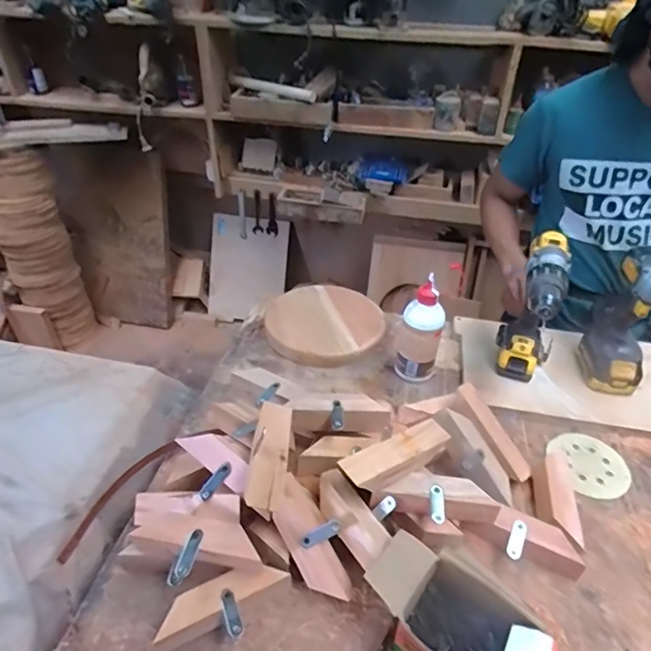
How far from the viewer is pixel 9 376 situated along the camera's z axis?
2.820 ft

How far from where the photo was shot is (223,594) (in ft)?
1.896

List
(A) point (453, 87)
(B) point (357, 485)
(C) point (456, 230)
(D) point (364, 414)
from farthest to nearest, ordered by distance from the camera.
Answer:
1. (C) point (456, 230)
2. (A) point (453, 87)
3. (D) point (364, 414)
4. (B) point (357, 485)

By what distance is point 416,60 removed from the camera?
1617 mm

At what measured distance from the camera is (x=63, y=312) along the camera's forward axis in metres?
2.082

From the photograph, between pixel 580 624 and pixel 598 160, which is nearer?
pixel 580 624

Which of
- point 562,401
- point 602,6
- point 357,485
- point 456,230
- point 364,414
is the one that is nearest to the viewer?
point 357,485

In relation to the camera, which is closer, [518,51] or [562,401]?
[562,401]

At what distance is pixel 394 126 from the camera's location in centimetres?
162.3

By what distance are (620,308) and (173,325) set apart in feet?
6.163

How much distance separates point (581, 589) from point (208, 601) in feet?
1.522

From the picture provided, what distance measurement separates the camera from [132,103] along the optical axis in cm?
179.1

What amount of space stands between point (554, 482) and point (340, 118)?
1.360 metres

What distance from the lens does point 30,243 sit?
1.881 metres

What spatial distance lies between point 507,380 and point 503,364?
0.098 ft

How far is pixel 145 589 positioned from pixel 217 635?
113mm

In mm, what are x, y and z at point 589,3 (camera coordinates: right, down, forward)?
(744, -908, 1416)

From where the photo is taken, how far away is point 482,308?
208.0 cm

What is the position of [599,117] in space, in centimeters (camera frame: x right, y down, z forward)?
(52.2, -39.7, 95.6)

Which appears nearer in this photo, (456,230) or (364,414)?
(364,414)

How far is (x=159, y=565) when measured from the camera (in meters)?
0.611

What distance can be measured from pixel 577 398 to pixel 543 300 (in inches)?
10.42

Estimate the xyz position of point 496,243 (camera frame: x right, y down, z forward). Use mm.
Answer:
(402, -193, 1182)
